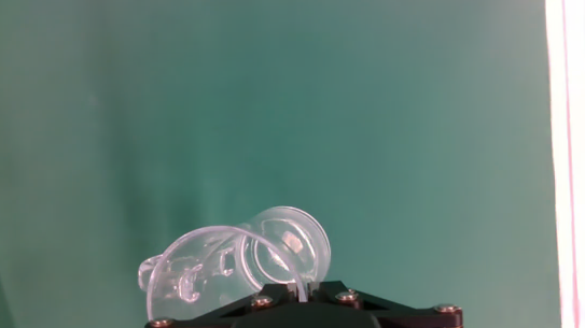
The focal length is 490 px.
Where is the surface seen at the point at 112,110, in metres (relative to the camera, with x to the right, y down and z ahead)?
(-0.144, -0.043, 0.396)

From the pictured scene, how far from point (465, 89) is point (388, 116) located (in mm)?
105

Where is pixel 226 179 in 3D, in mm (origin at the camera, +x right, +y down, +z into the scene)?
(-58, 13, 434)

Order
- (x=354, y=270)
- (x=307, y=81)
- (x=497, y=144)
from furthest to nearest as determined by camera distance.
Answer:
(x=497, y=144) → (x=354, y=270) → (x=307, y=81)

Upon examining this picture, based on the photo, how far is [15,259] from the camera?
37.5 centimetres

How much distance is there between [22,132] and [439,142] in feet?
1.28

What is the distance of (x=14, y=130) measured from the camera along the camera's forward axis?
37.1 centimetres

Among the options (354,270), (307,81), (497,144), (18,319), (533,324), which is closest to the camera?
(18,319)

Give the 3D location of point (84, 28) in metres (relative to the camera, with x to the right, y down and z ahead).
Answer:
(-0.161, -0.105, 0.385)

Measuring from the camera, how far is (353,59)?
476 mm

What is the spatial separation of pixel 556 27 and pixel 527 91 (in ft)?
0.29

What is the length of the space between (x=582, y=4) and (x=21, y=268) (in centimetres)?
66.3

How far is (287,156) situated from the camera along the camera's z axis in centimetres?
45.5

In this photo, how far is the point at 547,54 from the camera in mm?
574

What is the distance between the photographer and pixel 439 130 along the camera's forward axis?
52.1 centimetres

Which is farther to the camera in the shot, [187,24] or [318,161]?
[318,161]

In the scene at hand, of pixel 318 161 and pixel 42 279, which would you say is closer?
pixel 42 279

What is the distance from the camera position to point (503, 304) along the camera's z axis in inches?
22.47

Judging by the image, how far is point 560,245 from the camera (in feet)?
1.98

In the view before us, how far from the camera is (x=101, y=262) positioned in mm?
398

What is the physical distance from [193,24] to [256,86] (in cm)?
7.5

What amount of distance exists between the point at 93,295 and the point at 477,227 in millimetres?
402

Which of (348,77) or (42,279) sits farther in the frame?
(348,77)
